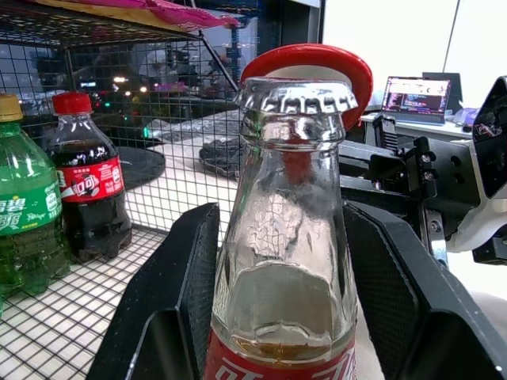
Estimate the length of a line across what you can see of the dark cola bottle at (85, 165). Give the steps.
True span ≈ 15.6 cm
Endpoints: (69, 92), (106, 258)
Span in the image = √((106 − 69)² + (258 − 92)²) = 170 px
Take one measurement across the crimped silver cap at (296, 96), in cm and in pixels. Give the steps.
True span ≈ 3.2 cm
Endpoints: (239, 93), (356, 100)
Span in the image = √((356 − 239)² + (100 − 93)²) = 117 px
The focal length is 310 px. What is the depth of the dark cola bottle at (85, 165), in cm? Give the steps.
Depth = focal length × true span ÷ span in the image = 310 × 15.6 ÷ 170 = 28.4 cm
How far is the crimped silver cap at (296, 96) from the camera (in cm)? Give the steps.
Depth = focal length × true span ÷ span in the image = 310 × 3.2 ÷ 117 = 8.5 cm
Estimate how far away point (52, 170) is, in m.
0.252
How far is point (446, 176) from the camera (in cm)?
15.5
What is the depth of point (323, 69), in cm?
9.2
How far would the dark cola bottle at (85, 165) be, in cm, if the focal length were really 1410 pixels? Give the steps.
Depth = focal length × true span ÷ span in the image = 1410 × 15.6 ÷ 170 = 129.4 cm
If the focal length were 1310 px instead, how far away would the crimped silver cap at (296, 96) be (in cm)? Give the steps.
Depth = focal length × true span ÷ span in the image = 1310 × 3.2 ÷ 117 = 35.8 cm
